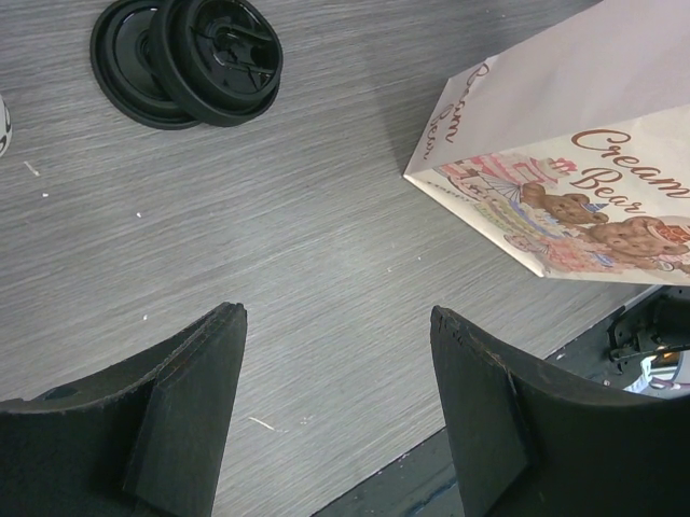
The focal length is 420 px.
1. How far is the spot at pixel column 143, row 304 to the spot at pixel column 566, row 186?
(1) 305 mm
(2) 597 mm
1
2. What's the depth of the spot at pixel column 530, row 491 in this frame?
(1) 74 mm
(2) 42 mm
1
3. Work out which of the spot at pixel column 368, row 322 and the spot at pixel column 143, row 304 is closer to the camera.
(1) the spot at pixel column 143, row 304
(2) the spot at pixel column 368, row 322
1
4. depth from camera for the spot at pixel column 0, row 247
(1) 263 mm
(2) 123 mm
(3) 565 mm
1
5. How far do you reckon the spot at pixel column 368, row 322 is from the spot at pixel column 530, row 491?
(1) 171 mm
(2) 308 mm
2
